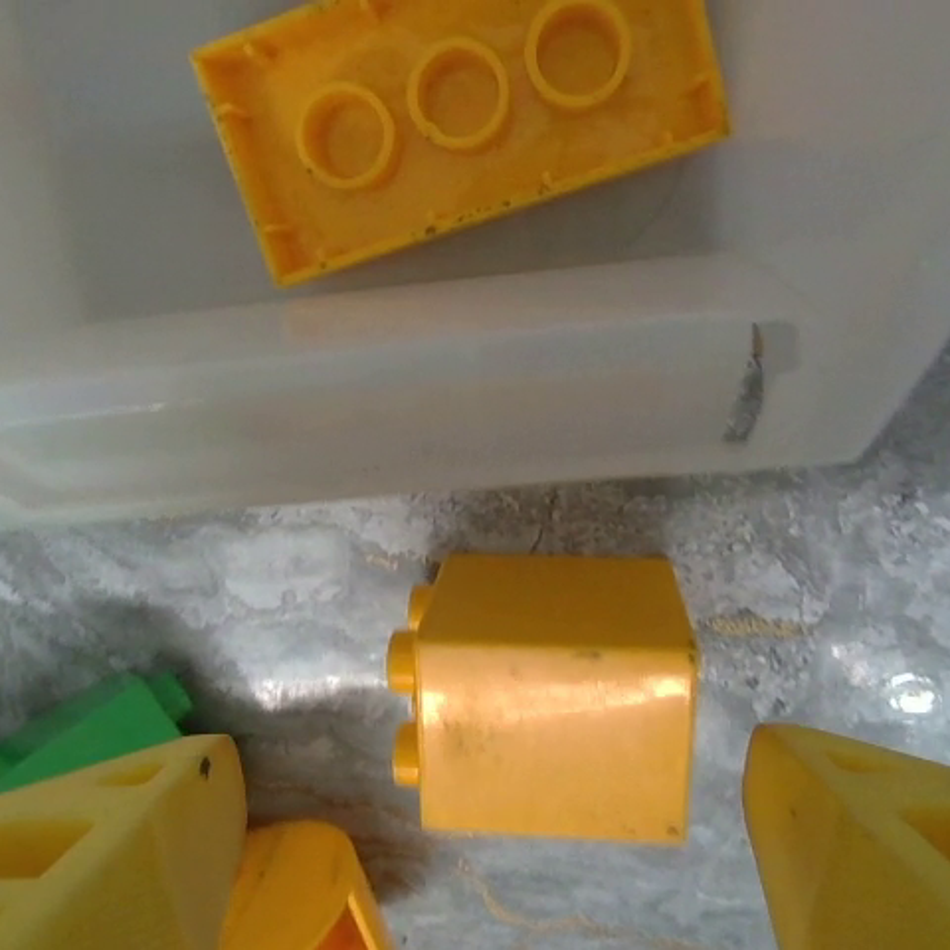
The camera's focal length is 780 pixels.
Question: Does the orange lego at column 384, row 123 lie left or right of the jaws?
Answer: To center on the orange lego at column 384, row 123, the arm must translate left.

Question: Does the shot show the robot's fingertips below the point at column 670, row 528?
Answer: Yes.

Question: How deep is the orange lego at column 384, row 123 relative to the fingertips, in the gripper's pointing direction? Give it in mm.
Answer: Along where the gripper points, the separation between its tips and the orange lego at column 384, row 123 is 40 mm.

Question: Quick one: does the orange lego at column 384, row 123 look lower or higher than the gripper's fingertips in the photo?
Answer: The orange lego at column 384, row 123 is higher in the photo.

